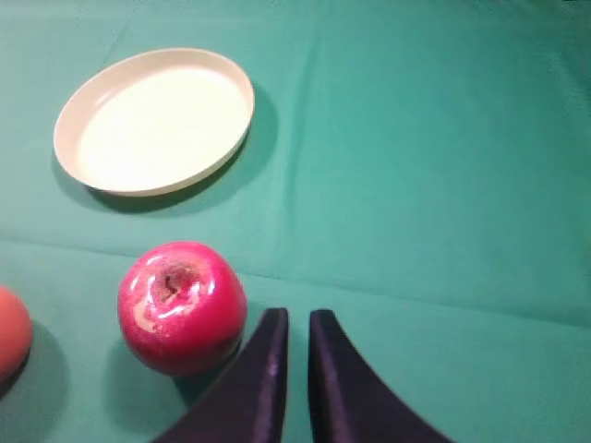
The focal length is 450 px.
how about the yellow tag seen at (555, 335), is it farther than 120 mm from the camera I don't see a yellow tag.
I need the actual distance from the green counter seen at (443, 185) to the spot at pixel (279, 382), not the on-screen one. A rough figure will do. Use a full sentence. distance from the green counter seen at (443, 185) to the spot at pixel (279, 382) is roughly 299 mm
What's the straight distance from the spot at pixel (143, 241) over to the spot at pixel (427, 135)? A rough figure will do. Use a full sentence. Measured point to point, the spot at pixel (143, 241) and the spot at pixel (427, 135) are 255 mm apart.
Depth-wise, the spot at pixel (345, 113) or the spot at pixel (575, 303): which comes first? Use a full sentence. In the comparison between the spot at pixel (345, 113) and the spot at pixel (575, 303), the closer to the camera is the spot at pixel (575, 303).
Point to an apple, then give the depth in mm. (182, 306), 255 mm
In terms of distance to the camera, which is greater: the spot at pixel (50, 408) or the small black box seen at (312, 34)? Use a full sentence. No small black box in view, so I can't say.
